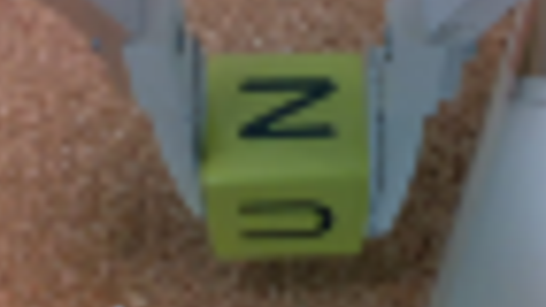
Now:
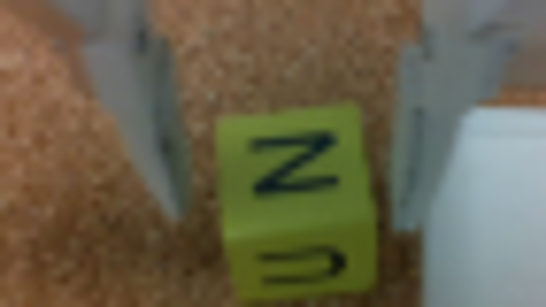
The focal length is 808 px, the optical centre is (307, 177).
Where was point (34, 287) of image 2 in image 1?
[87, 205]
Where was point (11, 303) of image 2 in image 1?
[65, 214]
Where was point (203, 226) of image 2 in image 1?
hidden
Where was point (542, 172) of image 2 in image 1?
out of view
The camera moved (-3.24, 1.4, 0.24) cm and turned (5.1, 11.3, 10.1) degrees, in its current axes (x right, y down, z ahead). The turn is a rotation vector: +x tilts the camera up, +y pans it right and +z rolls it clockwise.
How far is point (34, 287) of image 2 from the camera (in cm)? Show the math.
Match in image 1: (87, 205)
Lens distortion: small
Without the rotation = (87, 205) rotated by (-5.1, -11.3, -10.1) degrees = (-83, 339)
Disparity in x = -83 - 34 = -117 px
Pixels from centre = -83 - 307 = -390 px
Depth = (focal length * move right - pixels from centre * move ahead) / disparity = (808 * (-3.24) - (-390) * 0.24) / (-117) = (-2617.92 - (-93.6)) / (-117) = -2524.32 / (-117) = 21.6 cm
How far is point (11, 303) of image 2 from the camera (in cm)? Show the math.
Match in image 1: (65, 214)
Lens distortion: small
Without the rotation = (65, 214) rotated by (-5.1, -11.3, -10.1) degrees = (-107, 354)
Disparity in x = -107 - 11 = -118 px
Pixels from centre = -107 - 307 = -414 px
Depth = (focal length * move right - pixels from centre * move ahead) / disparity = (808 * (-3.24) - (-414) * 0.24) / (-118) = (-2617.92 - (-99.36)) / (-118) = -2518.56 / (-118) = 21.3 cm
